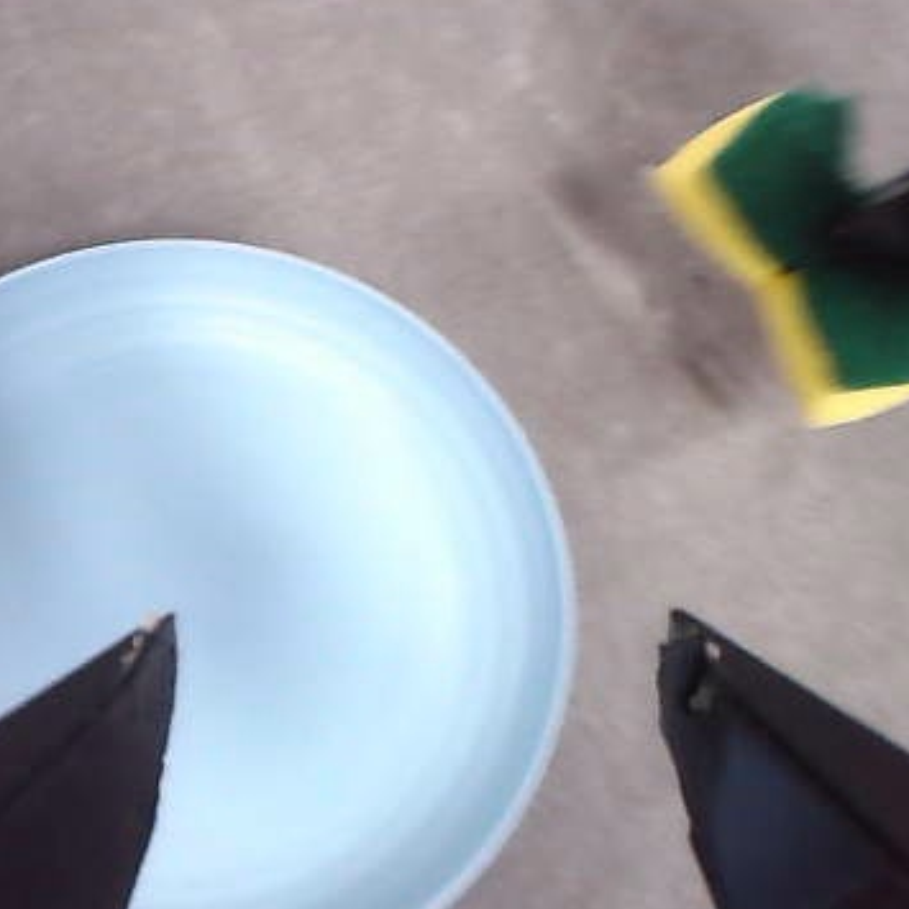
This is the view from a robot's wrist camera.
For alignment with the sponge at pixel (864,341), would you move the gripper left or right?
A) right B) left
A)

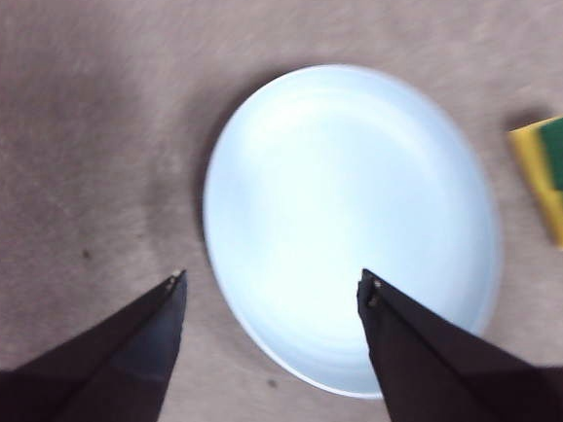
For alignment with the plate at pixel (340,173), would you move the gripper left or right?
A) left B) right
B)

